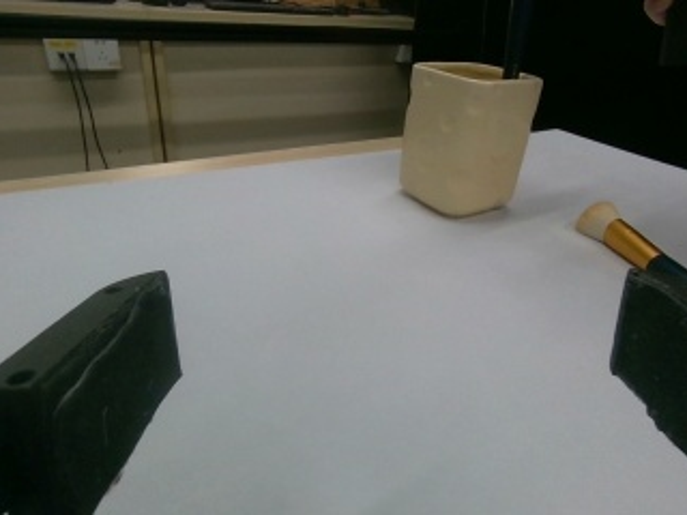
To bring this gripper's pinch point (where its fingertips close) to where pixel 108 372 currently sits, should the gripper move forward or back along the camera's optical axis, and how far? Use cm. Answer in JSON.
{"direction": "back", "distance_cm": 4.4}

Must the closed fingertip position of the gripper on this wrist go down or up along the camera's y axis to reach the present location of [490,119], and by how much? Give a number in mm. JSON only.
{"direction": "up", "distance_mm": 108}

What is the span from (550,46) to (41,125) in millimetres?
1335

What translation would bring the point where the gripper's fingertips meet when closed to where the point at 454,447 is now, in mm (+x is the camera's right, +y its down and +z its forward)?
(34, 70, 76)

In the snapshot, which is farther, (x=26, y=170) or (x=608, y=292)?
(x=26, y=170)

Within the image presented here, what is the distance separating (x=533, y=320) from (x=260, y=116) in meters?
1.493

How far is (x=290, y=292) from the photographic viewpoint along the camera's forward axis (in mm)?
275

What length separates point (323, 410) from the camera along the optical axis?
201 mm

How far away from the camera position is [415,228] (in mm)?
361

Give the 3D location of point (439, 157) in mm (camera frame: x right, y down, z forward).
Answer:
(74, -78, 362)

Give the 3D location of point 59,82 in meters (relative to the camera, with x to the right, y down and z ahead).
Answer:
(-0.752, -0.463, 1.233)

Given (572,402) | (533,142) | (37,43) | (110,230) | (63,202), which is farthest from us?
(37,43)

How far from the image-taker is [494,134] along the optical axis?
344mm

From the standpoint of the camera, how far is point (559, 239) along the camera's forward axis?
14.23 inches

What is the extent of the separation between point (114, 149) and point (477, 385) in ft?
4.718

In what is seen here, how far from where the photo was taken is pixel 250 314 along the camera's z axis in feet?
0.836

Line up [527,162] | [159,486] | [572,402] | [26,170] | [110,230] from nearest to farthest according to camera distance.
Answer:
[159,486]
[572,402]
[110,230]
[527,162]
[26,170]

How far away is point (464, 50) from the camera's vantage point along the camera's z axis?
1362mm

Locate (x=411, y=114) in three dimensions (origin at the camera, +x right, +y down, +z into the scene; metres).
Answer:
(0.055, -0.115, 0.376)

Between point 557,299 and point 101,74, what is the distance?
1.377 meters

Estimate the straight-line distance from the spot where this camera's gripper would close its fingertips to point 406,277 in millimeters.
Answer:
186

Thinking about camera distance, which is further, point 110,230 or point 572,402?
point 110,230

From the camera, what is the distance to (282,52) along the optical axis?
1.545m

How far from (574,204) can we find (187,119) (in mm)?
1325

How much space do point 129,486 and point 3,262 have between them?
0.190 meters

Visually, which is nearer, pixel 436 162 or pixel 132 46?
pixel 436 162

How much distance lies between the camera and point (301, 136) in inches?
68.19
